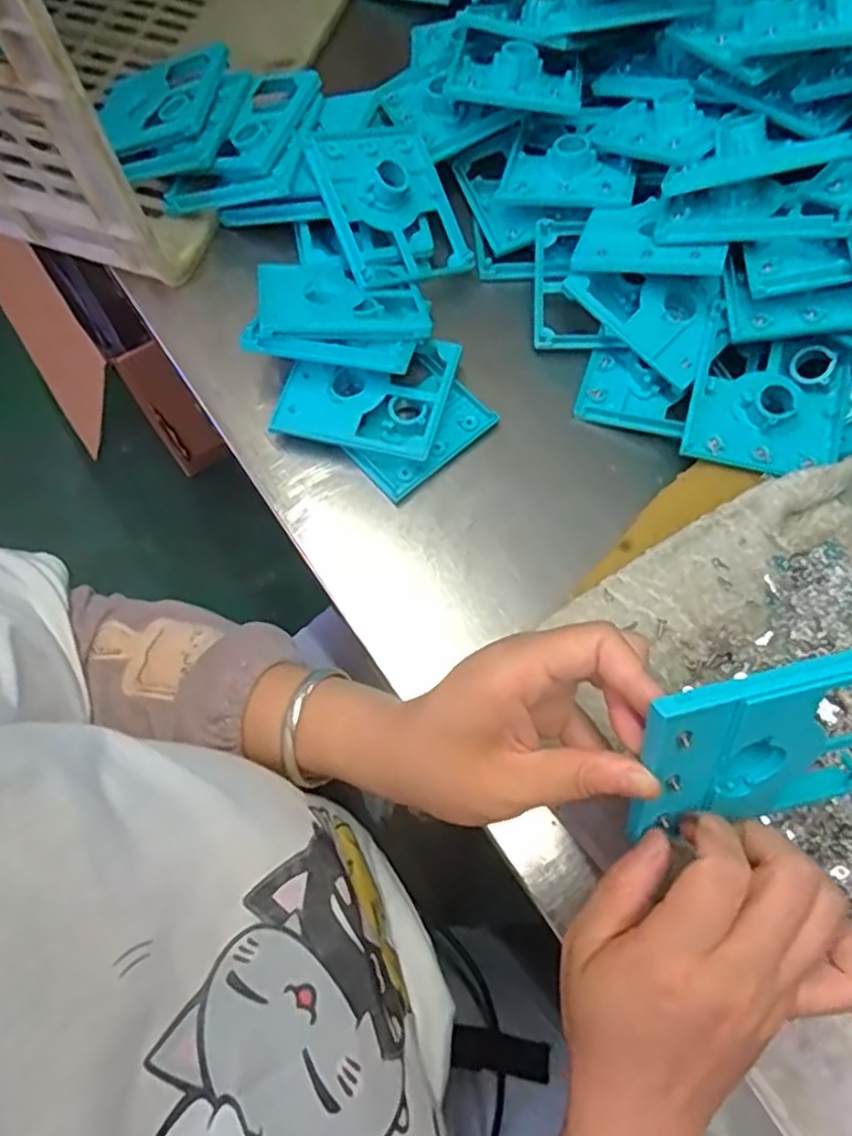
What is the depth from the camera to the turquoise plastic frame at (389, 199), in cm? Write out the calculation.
Opposite edges: (359, 135), (418, 281)
Actual size parallel to the image plane: about 11.6 cm
Size in the image = sqrt((418 - 359)^2 + (281 - 135)^2) = 157 px
Focal length: about 690 px
Depth = focal length * actual size / size in the image = 690 * 11.6 / 157 = 51.0 cm
